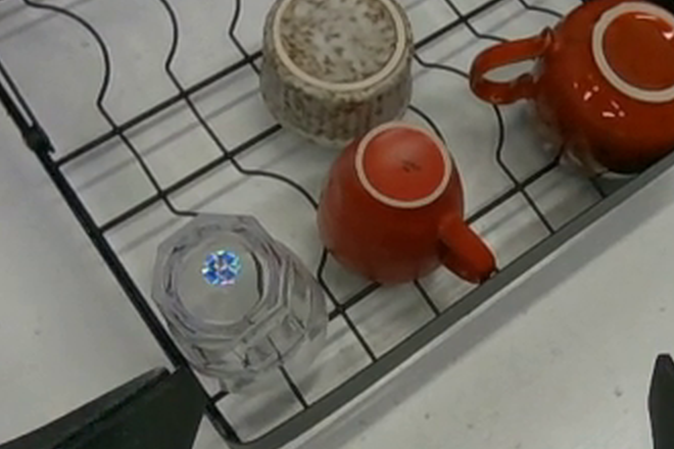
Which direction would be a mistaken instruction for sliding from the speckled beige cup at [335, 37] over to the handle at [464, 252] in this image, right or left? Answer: Left.
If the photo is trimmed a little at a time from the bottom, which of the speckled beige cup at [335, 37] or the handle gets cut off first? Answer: The handle.
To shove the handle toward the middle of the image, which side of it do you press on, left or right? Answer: Right.
